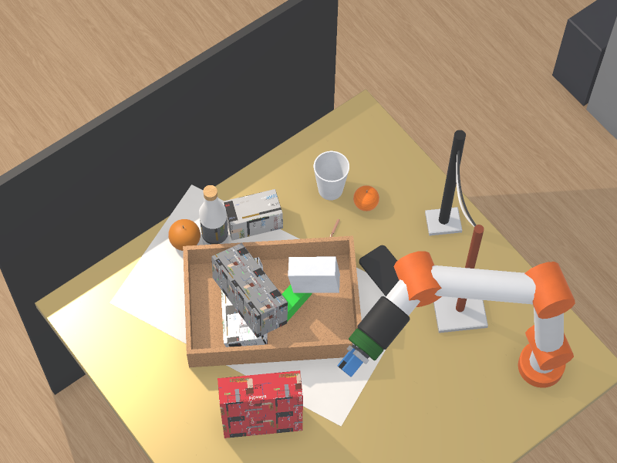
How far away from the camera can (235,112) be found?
11.074 ft

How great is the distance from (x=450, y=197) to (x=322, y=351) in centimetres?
44.4

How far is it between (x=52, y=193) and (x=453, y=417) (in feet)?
3.30

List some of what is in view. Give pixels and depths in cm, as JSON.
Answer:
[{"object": "bottle", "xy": [213, 218], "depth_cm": 307.7}, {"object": "box", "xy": [261, 403], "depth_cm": 284.6}]

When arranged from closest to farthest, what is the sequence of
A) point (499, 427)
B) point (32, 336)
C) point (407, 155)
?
point (499, 427), point (407, 155), point (32, 336)

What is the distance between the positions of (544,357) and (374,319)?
1.437 feet

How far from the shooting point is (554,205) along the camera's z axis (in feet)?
13.80

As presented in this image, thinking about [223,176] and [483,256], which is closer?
[483,256]

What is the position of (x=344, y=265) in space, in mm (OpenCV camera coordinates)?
(81, 78, 3192)

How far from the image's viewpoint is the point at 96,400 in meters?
3.91

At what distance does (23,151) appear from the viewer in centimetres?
428.2

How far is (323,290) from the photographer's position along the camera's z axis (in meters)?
3.09

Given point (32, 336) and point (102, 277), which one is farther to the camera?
point (32, 336)

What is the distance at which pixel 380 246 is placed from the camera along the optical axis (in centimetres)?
321.0

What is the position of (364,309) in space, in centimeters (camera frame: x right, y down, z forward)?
(12.5, 17.3, 314.5)

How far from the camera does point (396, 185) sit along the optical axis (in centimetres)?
329.5

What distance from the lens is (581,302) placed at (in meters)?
4.06

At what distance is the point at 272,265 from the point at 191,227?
20.3cm
